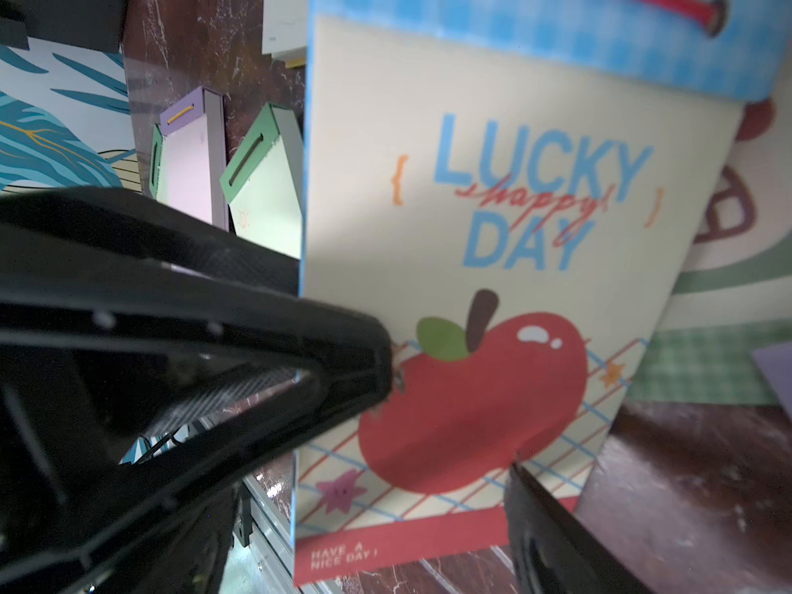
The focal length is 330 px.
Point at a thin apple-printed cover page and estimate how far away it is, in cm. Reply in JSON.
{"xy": [510, 182], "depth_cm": 6.6}
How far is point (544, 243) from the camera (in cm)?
7.4
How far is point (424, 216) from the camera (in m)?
0.064
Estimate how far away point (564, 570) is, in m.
0.067
